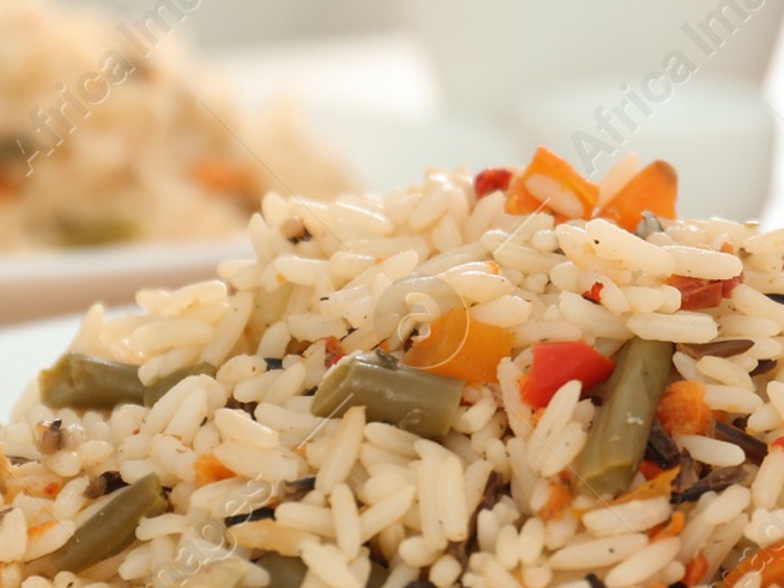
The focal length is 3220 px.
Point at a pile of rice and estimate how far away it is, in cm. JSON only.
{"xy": [499, 449], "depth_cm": 43.7}
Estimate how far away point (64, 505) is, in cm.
43.9
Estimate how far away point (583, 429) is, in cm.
43.4
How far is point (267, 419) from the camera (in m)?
0.445
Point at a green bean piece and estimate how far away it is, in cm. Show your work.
Position in the image: (623, 419)
Edge pixels: (591, 498), (654, 340)
Span in the image = sqrt((654 - 591)**2 + (498 - 340)**2) = 170 px
Physical span ~ 2.3 cm
Distance from the camera = focal length * physical span / span in the image = 3220 * 2.3 / 170 = 43.6 cm
